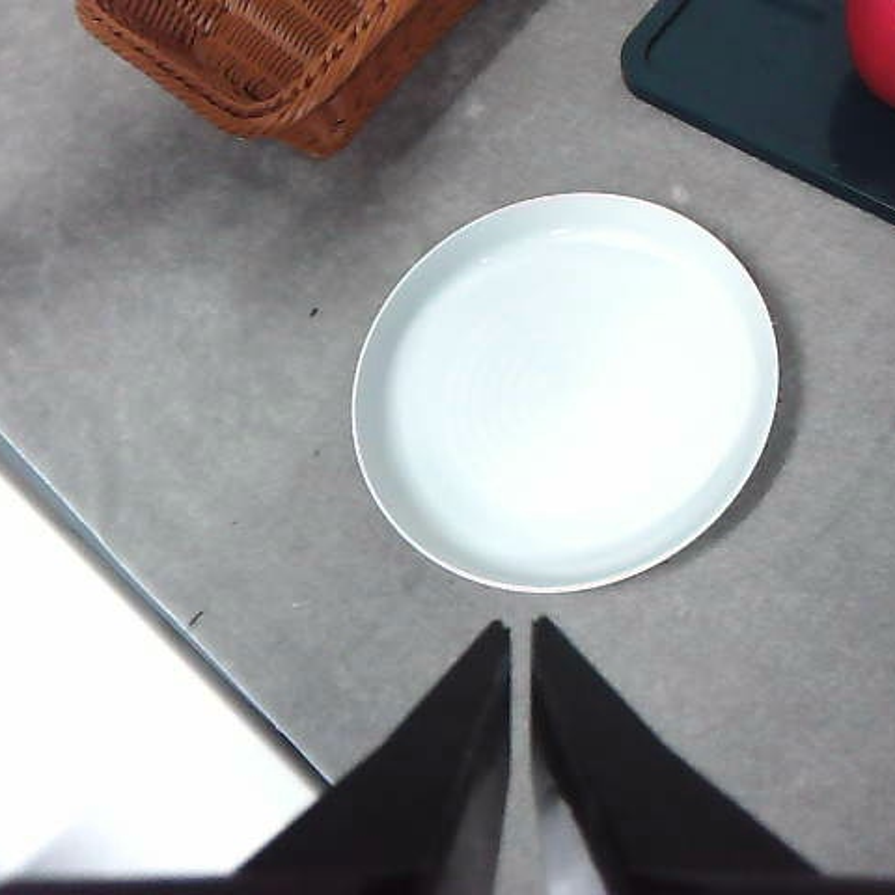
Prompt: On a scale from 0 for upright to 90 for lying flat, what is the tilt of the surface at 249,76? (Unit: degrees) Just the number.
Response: 89

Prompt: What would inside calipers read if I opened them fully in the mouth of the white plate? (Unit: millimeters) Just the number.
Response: 176

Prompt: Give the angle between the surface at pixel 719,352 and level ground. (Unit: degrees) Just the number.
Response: 9

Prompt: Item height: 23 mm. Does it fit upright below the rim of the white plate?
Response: no

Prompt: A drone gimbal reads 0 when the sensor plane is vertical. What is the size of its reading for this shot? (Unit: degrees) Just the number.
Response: 62

